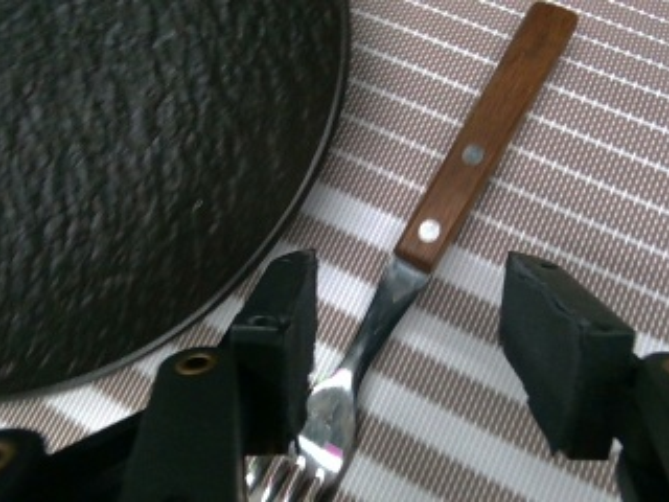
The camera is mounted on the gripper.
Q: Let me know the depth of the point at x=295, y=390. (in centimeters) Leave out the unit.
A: 7.8
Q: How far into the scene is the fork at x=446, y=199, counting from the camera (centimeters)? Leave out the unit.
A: 13.3
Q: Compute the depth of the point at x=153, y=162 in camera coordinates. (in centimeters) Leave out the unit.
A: 15.2
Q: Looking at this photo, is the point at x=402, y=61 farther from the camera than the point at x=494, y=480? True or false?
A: true
